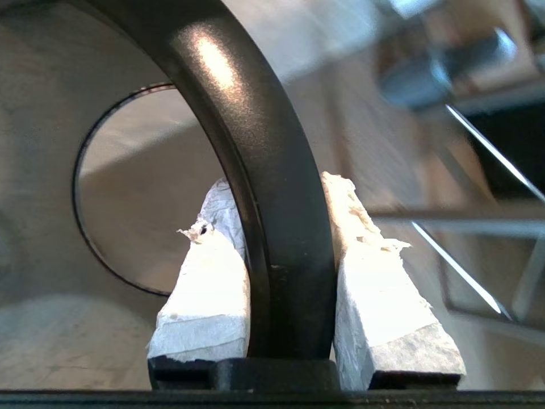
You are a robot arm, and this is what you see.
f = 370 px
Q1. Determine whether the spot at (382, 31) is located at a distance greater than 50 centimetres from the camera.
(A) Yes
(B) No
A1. A

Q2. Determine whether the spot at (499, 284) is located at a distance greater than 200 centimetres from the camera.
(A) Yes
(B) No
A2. B

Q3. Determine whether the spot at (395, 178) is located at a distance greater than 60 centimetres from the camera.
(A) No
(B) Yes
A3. B

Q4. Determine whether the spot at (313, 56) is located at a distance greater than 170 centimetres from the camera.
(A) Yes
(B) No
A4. B

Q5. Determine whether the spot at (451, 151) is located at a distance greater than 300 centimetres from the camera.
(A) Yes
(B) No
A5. B

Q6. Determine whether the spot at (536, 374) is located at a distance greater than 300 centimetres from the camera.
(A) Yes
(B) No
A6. B

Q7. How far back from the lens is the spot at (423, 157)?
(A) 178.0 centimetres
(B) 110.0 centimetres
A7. B

